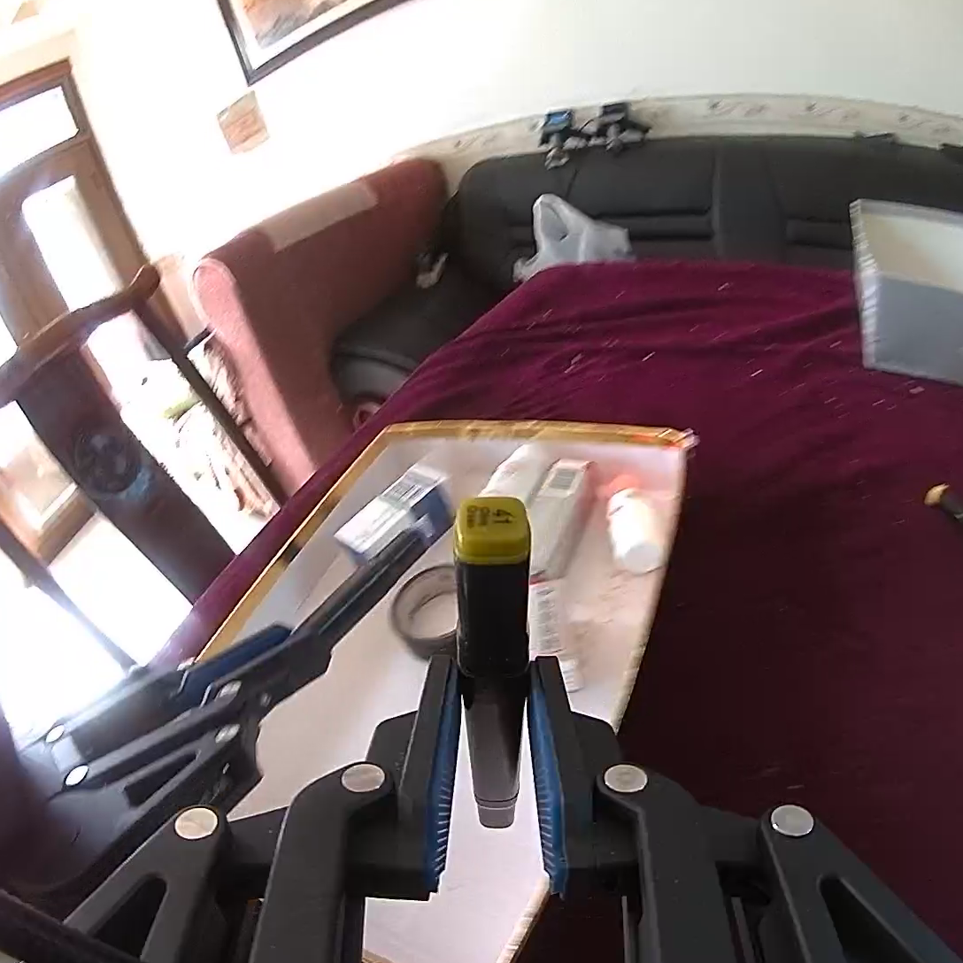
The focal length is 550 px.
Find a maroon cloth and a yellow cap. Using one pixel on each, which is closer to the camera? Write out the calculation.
Maroon cloth: at (873, 693), depth ≈ 20.8 cm
Yellow cap: at (489, 529), depth ≈ 10.0 cm
Depths: 10.0 < 20.8
Closer to the camera: yellow cap
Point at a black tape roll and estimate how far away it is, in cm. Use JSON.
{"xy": [430, 585], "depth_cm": 32.0}
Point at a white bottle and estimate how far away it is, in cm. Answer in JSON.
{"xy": [637, 545], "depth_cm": 28.4}
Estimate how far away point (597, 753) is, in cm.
8.7
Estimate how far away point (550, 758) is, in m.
0.084
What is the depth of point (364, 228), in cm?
135.4
